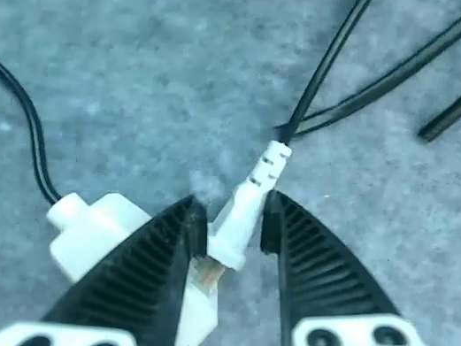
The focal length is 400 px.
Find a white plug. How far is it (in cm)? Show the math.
Location: (230, 231)
Edges: (219, 262), (270, 141)
Size in pixels = sqrt((270 - 219)**2 + (262 - 141)**2) = 131 px
Real size ~ 4.1 cm
Distance = focal length * real size / size in pixels = 400 * 4.1 / 131 = 12.5 cm
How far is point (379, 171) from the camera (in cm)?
13.4
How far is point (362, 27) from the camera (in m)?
0.132
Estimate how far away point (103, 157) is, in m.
0.132
